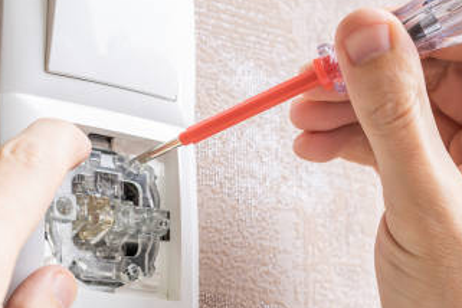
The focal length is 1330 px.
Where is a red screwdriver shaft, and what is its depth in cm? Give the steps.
Position in the image: (256, 104)
Edge pixels: (137, 160), (337, 64)
Span in the image = sqrt((337 - 137)^2 + (160 - 64)^2) = 222 px
True span ≈ 8.3 cm
Distance = focal length * true span / span in the image = 1330 * 8.3 / 222 = 49.7 cm
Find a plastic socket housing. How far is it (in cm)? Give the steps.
Position in the image: (107, 220)
Edge pixels: (101, 288), (115, 153)
Span in the image = sqrt((115 - 101)^2 + (288 - 153)^2) = 136 px
True span ≈ 5.1 cm
Distance = focal length * true span / span in the image = 1330 * 5.1 / 136 = 49.9 cm
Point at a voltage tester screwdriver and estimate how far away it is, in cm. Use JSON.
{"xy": [425, 23], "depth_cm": 48.0}
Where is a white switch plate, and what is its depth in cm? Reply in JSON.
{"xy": [120, 6], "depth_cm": 51.5}
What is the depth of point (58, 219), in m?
0.489
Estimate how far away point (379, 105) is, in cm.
45.4
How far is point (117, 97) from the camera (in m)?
0.513
